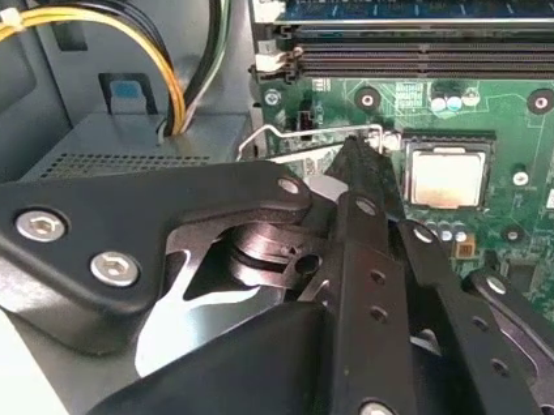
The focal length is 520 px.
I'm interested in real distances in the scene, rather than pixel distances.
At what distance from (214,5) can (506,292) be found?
163 mm

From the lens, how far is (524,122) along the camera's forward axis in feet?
0.726

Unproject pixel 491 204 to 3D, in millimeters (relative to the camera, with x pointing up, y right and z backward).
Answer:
(2, 107, -250)

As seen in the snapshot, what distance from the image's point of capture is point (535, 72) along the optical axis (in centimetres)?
20.3

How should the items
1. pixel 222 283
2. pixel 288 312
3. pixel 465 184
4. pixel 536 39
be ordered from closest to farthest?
1. pixel 288 312
2. pixel 222 283
3. pixel 536 39
4. pixel 465 184

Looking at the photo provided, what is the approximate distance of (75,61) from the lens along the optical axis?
26.1 cm

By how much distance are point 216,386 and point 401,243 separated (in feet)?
0.217

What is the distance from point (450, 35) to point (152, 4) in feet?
0.432

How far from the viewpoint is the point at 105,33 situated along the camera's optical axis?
0.249 m

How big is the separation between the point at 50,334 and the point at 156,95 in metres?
0.205

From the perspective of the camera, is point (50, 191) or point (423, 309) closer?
point (50, 191)

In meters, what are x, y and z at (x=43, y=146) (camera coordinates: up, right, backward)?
(0.031, -0.117, -0.271)

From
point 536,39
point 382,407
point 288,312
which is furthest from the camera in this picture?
point 536,39

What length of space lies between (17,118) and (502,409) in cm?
24.4

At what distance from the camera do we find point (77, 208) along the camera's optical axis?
8.3 cm

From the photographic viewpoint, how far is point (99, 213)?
3.31 inches

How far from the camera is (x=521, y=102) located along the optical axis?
0.216 metres

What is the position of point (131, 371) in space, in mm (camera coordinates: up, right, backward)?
(-24, -21, -76)

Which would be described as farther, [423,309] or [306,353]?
[423,309]

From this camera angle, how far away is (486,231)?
0.261 meters

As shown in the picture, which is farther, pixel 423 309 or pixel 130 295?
pixel 423 309

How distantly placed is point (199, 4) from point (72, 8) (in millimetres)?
71

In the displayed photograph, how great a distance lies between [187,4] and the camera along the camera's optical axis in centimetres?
23.2
